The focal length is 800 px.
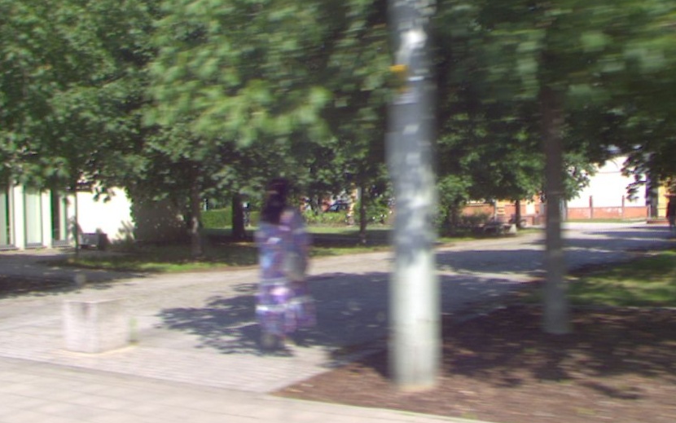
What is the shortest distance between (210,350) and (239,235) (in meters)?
1.16

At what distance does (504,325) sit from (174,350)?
11.0 ft

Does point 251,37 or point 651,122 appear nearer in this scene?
point 651,122

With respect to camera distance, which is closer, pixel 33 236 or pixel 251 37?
pixel 251 37

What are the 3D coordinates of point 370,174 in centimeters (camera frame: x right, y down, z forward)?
(27, -29, 663)

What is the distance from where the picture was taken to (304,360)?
7646 mm

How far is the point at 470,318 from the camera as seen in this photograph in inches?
394

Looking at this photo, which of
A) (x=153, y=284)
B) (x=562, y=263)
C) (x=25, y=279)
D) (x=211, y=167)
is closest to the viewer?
(x=153, y=284)

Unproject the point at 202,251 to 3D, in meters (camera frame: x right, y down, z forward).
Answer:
(-4.28, 1.21, 25.06)

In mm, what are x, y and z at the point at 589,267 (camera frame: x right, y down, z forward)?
(5543, 1204, 17726)

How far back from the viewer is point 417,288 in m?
13.6

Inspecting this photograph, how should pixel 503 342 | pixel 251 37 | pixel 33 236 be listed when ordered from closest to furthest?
pixel 251 37
pixel 503 342
pixel 33 236

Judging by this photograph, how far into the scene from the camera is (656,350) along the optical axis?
297 inches

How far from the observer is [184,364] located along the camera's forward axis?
24.3 feet

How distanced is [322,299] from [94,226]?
676 inches

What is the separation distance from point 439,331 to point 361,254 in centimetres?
288

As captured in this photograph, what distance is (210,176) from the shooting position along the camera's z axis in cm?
1859

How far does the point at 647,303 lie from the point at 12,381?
25.9ft

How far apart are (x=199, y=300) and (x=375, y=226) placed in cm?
602

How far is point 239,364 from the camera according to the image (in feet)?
24.1

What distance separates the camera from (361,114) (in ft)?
21.5

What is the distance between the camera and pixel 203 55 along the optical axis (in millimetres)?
7231

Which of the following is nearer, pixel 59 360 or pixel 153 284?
pixel 59 360
